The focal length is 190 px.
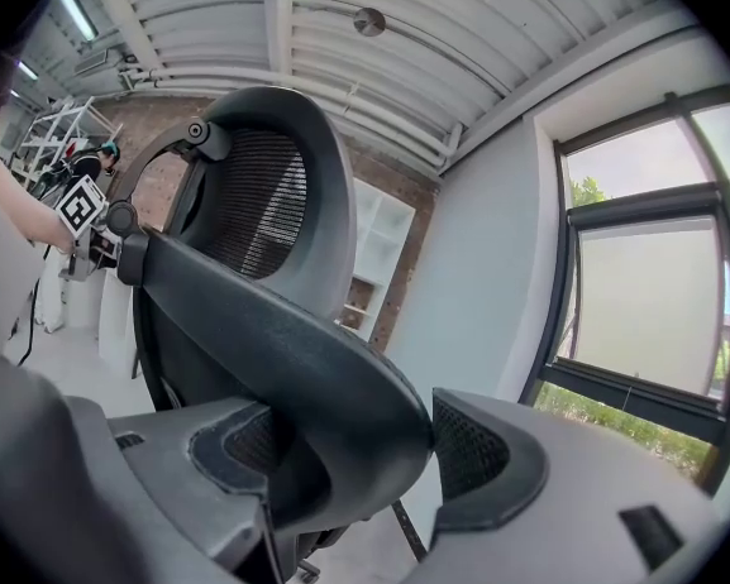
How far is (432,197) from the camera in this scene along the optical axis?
6.046 feet

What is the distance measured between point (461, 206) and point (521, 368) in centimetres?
126.5

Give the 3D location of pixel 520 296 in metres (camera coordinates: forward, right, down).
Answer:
(0.732, 0.704, 0.017)

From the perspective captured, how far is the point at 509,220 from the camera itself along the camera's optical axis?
0.912m

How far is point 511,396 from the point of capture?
2.315ft

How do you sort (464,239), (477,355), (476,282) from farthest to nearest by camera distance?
(464,239) > (476,282) > (477,355)

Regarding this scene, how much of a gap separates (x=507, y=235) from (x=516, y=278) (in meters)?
0.280

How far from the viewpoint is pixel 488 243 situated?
1022 mm

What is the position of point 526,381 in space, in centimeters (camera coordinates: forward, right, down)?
(73.2, 80.5, 43.6)

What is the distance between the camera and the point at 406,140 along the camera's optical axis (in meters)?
1.431

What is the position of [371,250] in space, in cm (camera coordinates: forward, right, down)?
(159.0, 5.4, -34.8)

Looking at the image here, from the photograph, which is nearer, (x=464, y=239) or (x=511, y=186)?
(x=511, y=186)

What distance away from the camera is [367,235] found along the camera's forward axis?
136.4 cm

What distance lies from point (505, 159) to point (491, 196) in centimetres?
32.5

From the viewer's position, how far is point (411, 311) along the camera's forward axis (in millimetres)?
1572

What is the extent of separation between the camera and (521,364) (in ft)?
2.326

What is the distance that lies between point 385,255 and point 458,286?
0.654m

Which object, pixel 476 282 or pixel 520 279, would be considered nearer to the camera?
pixel 520 279

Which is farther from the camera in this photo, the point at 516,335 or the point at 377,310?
the point at 377,310

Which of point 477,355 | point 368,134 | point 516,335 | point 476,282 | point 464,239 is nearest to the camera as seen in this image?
point 516,335

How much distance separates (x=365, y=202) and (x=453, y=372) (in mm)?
1427

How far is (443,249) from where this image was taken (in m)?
1.460

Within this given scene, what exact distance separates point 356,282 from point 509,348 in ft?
4.042
